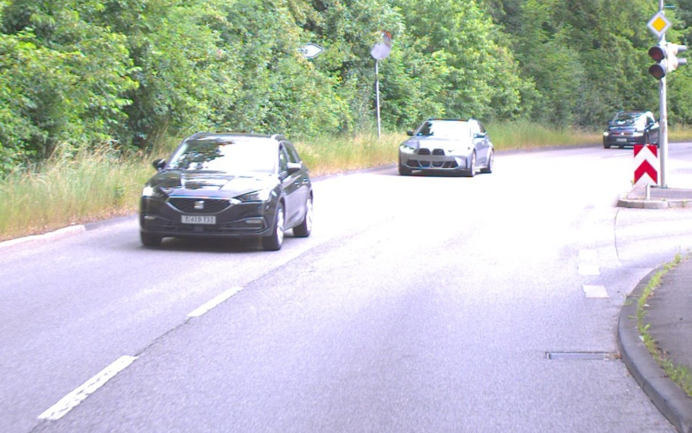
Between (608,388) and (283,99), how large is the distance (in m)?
30.5

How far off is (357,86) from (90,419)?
40723 millimetres

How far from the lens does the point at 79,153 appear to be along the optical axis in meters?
29.3

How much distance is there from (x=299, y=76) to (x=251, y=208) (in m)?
19.1

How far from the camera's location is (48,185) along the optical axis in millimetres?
26400

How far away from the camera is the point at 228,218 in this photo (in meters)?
24.9

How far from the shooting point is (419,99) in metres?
58.5

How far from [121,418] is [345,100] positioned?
38.6 meters

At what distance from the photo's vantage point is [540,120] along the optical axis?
75.0m

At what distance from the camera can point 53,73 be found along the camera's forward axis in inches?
1111

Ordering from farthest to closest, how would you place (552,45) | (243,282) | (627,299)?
(552,45), (243,282), (627,299)

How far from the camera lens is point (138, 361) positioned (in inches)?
530

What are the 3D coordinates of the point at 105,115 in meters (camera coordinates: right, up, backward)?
(-4.02, 1.68, -32.86)

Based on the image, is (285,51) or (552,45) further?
(552,45)

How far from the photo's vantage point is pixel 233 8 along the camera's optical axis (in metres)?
38.5

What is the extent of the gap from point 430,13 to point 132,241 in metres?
39.6

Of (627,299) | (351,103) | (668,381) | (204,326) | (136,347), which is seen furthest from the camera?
(351,103)

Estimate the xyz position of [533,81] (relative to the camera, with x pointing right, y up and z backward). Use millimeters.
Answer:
(6820, 4871, -71938)

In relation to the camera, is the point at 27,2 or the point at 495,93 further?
the point at 495,93

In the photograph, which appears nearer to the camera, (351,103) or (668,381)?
(668,381)

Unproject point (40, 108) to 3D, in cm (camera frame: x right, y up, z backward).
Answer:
(-439, 154, -2828)

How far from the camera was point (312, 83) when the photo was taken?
150 ft

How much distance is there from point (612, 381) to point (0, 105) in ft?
47.6
